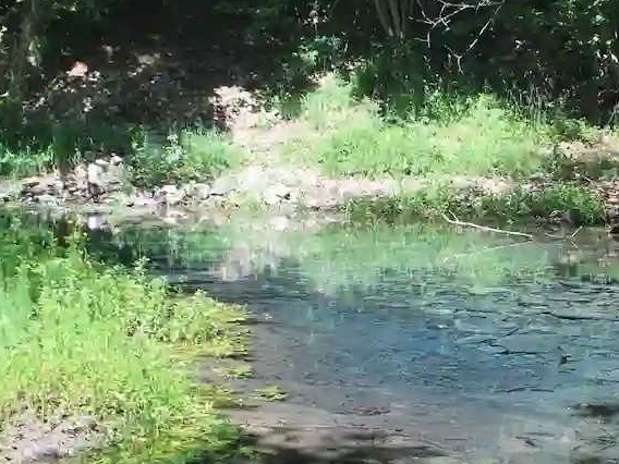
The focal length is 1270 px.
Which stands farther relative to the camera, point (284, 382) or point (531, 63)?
point (531, 63)

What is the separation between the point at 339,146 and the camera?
57.0ft

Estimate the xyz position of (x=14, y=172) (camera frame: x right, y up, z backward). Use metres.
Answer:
(-3.96, 0.80, -17.82)

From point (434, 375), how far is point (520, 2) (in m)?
12.6

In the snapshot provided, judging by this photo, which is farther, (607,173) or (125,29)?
(125,29)

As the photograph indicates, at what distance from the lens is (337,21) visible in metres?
21.2

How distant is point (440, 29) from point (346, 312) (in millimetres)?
10919

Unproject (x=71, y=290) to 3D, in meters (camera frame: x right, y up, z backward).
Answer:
(-1.43, -0.35, -7.89)

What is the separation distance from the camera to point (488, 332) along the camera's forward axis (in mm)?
8945

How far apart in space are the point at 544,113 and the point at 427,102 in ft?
5.74

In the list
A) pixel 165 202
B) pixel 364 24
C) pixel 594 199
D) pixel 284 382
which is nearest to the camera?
pixel 284 382

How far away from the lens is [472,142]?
656 inches

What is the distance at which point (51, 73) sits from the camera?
21402mm

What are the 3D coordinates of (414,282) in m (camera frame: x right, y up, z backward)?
(0.92, -0.44, -11.11)

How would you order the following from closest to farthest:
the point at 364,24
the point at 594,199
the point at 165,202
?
the point at 594,199
the point at 165,202
the point at 364,24

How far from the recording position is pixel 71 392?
6.63 meters

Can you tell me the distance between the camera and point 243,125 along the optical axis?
1937cm

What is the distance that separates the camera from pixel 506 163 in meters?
16.0

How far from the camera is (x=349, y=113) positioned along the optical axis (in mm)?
18700

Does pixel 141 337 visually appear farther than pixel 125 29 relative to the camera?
No

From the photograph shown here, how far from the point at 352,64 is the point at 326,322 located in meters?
11.3

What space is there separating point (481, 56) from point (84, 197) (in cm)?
658

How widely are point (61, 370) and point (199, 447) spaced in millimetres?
865
